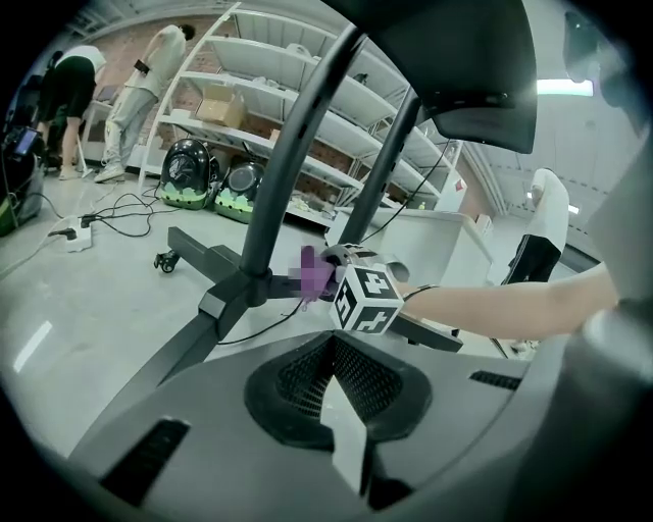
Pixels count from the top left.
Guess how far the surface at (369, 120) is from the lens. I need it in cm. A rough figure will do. 140
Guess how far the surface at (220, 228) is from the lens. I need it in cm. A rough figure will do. 71
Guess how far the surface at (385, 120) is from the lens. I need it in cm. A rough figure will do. 131
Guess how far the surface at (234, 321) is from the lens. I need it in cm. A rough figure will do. 20
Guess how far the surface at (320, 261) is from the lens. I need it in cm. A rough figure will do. 30
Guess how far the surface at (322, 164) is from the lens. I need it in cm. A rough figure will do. 115
